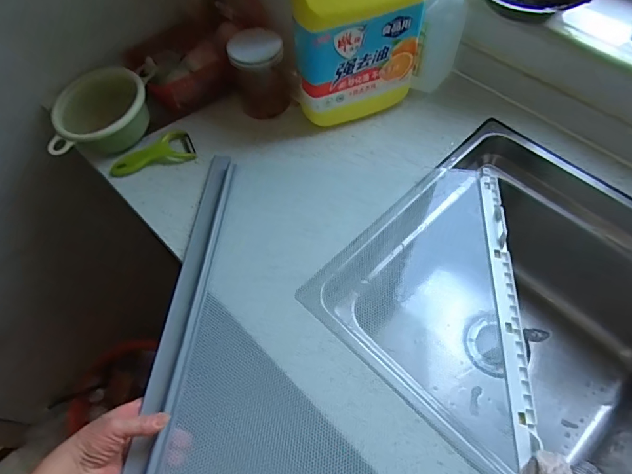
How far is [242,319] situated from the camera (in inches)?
20.26

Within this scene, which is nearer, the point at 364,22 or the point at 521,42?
the point at 364,22

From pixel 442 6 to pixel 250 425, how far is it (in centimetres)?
63.0

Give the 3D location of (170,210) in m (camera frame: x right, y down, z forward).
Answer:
(-0.210, -0.038, 0.603)

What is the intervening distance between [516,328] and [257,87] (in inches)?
19.74

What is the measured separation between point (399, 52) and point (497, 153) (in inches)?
8.86

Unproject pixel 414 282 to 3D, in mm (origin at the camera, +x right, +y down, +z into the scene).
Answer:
(184, 85, 780)

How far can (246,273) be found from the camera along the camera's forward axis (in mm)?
544

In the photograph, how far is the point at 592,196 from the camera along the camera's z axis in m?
0.616

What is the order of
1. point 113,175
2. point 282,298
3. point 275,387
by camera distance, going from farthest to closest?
point 113,175, point 282,298, point 275,387

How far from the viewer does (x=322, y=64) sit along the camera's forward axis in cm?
56.9

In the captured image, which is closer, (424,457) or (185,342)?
(424,457)

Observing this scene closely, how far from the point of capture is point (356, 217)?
592 millimetres

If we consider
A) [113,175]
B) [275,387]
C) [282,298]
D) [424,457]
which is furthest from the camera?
[113,175]

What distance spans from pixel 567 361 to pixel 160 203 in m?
0.733

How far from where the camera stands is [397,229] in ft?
1.987

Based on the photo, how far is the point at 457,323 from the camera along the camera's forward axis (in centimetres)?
75.6

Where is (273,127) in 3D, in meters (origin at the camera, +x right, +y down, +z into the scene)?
(-0.071, -0.182, 0.689)

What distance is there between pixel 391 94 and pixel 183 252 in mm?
403

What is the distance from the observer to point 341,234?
58.1cm

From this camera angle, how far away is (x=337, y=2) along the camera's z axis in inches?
19.97

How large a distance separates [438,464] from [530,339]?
403 millimetres

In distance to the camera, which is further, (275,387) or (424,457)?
(275,387)
